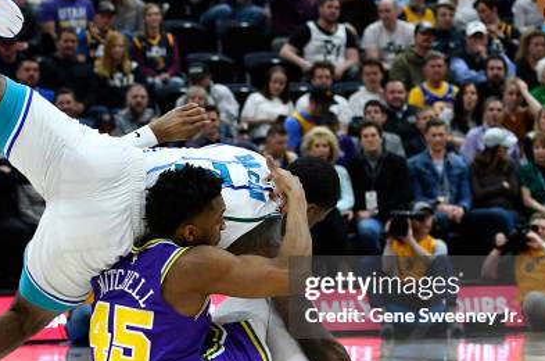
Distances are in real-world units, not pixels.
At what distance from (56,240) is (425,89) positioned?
37.9ft

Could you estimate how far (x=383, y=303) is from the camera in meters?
15.2

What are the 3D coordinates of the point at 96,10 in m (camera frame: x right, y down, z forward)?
(-2.11, -2.04, 18.07)

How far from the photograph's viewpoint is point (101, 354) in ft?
21.2

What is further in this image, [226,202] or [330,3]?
[330,3]

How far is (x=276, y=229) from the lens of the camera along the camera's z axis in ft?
22.7

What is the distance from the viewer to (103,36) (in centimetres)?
1740

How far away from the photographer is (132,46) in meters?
17.5

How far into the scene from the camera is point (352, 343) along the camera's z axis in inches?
541

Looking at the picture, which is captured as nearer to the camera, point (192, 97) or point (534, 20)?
point (192, 97)

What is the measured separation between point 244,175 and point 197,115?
0.67 m

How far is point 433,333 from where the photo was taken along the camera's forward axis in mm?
14787

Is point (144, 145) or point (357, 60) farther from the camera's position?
point (357, 60)

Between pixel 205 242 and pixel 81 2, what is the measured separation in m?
11.7

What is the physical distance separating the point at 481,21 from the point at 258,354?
541 inches

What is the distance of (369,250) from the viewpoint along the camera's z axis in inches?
606

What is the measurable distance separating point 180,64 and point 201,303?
12313 millimetres

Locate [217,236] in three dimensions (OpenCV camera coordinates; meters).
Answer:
(-0.24, 0.24, 6.47)

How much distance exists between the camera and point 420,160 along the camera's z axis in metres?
16.2

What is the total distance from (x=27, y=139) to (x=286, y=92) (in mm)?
10384

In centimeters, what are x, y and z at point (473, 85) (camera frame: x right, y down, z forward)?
(232, -110, 1756)

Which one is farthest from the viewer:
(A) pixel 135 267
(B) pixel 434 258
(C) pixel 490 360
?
(B) pixel 434 258

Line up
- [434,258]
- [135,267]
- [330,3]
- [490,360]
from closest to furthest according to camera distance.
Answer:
[135,267] → [490,360] → [434,258] → [330,3]
